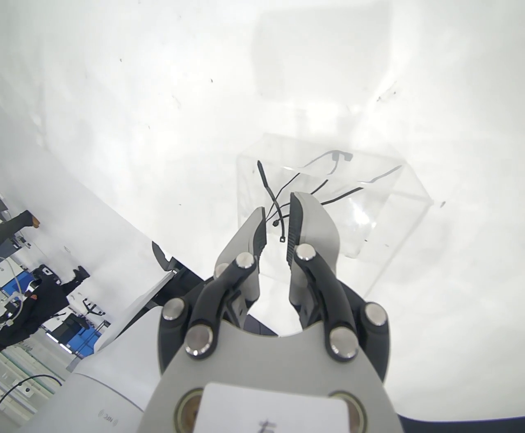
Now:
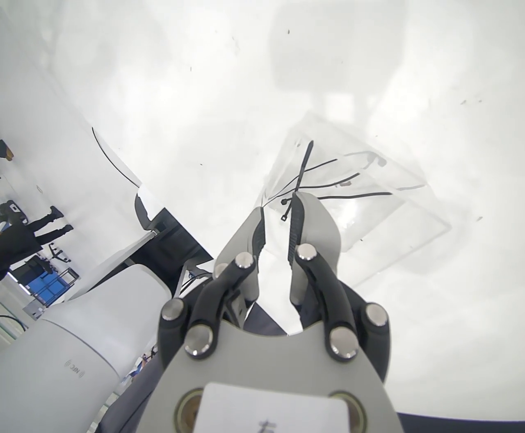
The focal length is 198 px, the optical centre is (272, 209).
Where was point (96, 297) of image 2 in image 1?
[122, 345]
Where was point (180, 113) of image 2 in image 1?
[152, 163]
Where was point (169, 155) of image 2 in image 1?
[153, 200]
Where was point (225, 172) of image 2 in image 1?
[201, 205]
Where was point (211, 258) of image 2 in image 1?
hidden
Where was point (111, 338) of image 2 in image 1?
[141, 384]
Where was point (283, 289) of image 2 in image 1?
[289, 308]
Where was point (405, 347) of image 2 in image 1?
[431, 351]
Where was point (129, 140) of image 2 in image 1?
[119, 194]
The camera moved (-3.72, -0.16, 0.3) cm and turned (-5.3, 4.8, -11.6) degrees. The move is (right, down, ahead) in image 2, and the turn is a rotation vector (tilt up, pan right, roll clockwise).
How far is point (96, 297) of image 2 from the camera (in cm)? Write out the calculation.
In image 1: (122, 345)
Lens distortion: too large to triangulate
Depth ≈ 38.2 cm
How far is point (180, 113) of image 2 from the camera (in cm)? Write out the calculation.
In image 1: (152, 163)
Lens distortion: too large to triangulate
Depth ≈ 15.9 cm
